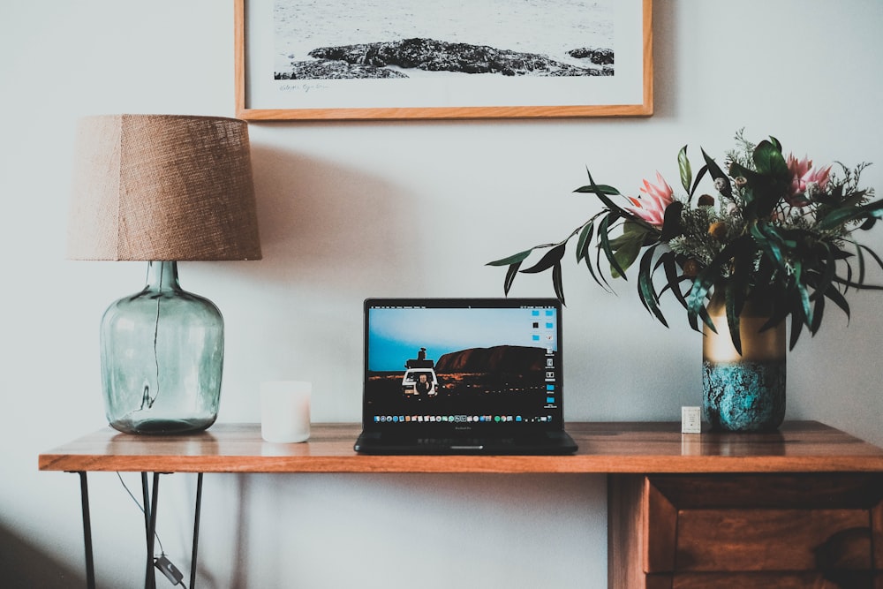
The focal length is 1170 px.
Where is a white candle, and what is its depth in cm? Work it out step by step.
Pixel: (285, 411)
Edges: (283, 442), (287, 381)
Apparent size = sqrt((287 - 283)**2 + (442 - 381)**2) = 61 px
True size ~ 9.6 cm
Depth = focal length * true size / apparent size = 1170 * 9.6 / 61 = 184.1 cm
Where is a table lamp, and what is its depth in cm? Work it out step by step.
Pixel: (163, 229)
Edges: (161, 433), (163, 115)
Apparent size = sqrt((163 - 161)**2 + (433 - 115)**2) = 318 px
True size ~ 49.2 cm
Depth = focal length * true size / apparent size = 1170 * 49.2 / 318 = 181.0 cm
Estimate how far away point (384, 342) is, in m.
1.863
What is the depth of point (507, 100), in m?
2.000
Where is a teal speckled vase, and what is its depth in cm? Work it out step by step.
Pixel: (744, 373)
Edges: (746, 304), (746, 431)
Apparent size = 431 - 304 = 127 px
True size ~ 19.9 cm
Depth = focal length * true size / apparent size = 1170 * 19.9 / 127 = 183.3 cm
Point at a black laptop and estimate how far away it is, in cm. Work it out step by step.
Pixel: (463, 376)
Edges: (364, 374), (562, 378)
Apparent size = sqrt((562 - 364)**2 + (378 - 374)**2) = 198 px
True size ~ 31.2 cm
Depth = focal length * true size / apparent size = 1170 * 31.2 / 198 = 184.4 cm
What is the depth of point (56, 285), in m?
2.048
